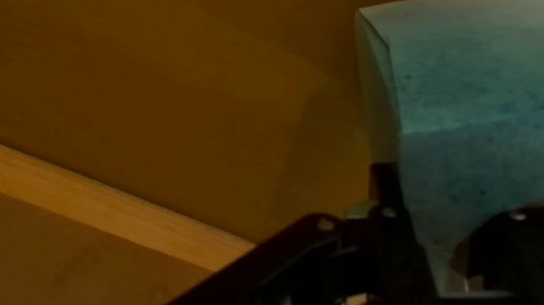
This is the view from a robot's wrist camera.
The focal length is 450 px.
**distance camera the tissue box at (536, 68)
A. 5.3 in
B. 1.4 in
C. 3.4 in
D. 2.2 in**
A.

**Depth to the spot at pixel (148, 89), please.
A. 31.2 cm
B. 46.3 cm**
A.

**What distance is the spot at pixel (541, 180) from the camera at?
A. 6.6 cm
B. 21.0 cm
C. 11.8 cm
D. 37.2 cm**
C.

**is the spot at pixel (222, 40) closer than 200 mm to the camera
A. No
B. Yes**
A.

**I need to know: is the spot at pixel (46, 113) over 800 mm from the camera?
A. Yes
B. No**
B.

